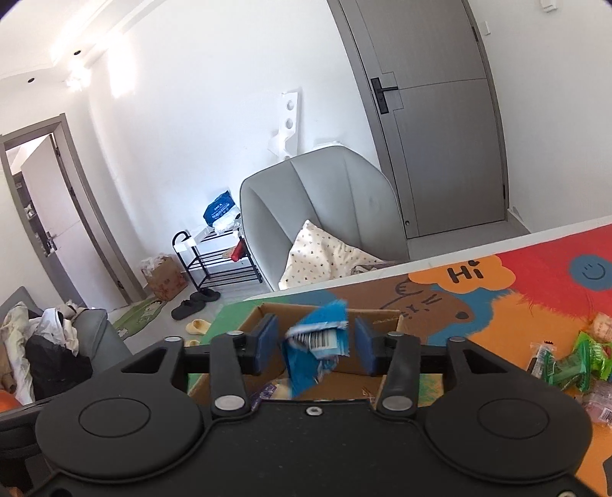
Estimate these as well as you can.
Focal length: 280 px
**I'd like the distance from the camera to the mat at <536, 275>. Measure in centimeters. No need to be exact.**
around 32 centimeters

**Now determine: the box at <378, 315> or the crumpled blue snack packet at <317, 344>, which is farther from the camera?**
the box

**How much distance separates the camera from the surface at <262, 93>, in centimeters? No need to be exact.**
around 160 centimeters

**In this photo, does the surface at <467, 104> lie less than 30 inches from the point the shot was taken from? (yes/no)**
no

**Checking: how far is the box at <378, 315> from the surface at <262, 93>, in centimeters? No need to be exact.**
around 177 centimeters

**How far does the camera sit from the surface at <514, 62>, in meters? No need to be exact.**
around 0.95 meters

